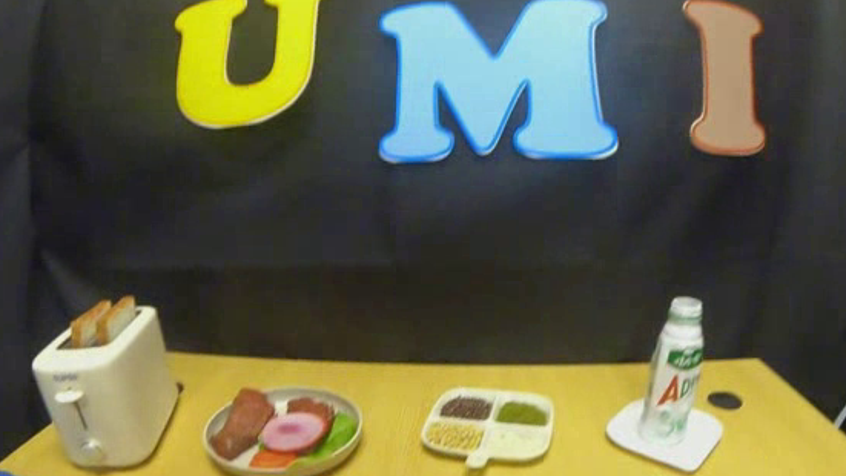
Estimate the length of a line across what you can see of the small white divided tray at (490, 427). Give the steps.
True size ≈ 16.0 cm
Edges: (423, 429), (553, 429)
Size in the image = 553 − 423 = 130 px
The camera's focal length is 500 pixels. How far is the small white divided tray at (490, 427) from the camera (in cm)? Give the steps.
Distance = focal length × true size ÷ size in the image = 500 × 16.0 ÷ 130 = 61.5 cm
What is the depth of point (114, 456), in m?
0.441
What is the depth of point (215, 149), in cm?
65.7
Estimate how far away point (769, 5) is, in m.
0.536
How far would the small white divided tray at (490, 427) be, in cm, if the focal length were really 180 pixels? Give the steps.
Distance = focal length × true size ÷ size in the image = 180 × 16.0 ÷ 130 = 22.2 cm
